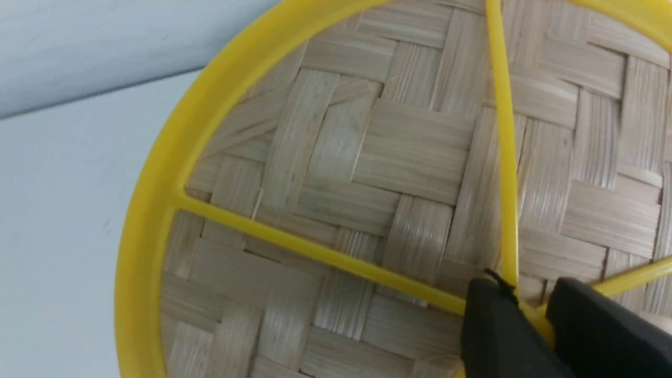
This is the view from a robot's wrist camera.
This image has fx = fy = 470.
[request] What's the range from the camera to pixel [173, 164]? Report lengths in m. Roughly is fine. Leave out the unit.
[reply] 0.14
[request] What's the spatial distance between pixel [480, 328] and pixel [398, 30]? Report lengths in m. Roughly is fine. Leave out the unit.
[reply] 0.09
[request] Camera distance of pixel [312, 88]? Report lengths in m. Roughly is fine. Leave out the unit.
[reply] 0.14
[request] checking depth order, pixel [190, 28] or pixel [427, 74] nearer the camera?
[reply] pixel [427, 74]
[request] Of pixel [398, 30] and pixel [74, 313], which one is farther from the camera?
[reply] pixel [74, 313]
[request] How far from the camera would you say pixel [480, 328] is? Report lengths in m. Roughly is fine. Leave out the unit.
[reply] 0.10
